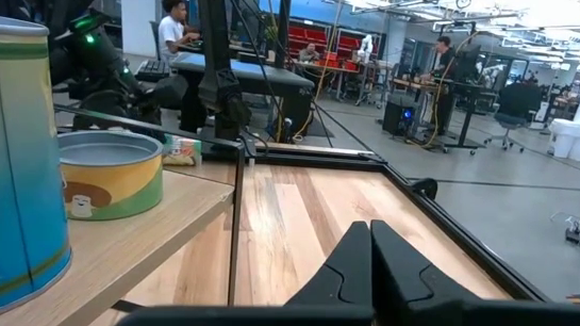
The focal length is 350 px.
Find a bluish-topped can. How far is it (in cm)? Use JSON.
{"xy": [26, 224], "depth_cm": 12.5}
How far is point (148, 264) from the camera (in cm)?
17.0
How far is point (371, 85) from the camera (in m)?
5.911
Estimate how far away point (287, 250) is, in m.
0.464
